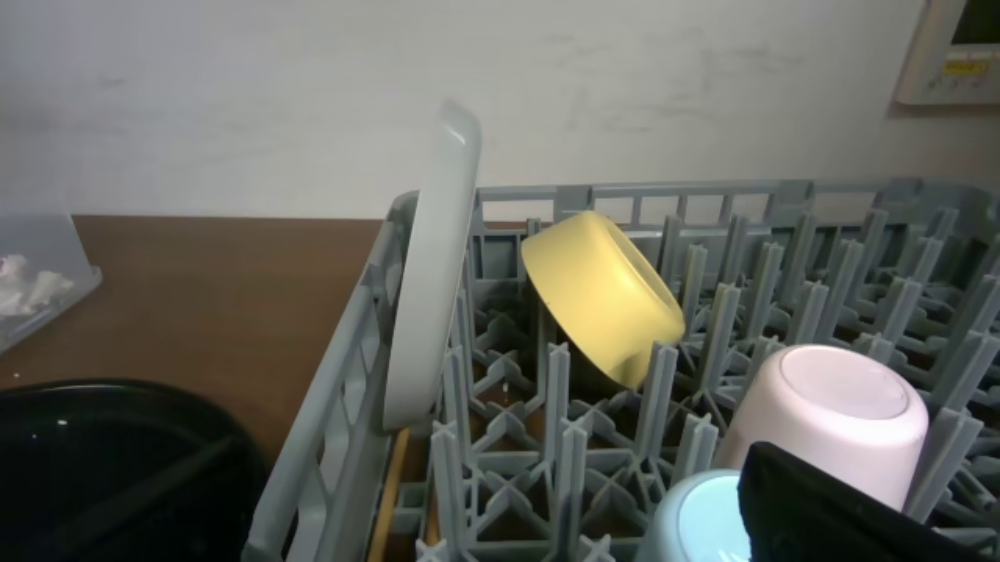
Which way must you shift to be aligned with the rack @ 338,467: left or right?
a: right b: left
b
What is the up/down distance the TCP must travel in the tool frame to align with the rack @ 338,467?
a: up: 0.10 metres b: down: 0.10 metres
b
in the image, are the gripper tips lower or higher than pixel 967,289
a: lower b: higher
a
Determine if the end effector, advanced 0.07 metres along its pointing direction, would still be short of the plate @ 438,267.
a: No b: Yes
b
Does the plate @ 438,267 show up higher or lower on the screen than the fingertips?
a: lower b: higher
b
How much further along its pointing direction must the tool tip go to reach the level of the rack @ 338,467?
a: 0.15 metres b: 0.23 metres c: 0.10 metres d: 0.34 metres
c
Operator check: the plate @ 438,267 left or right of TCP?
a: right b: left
b
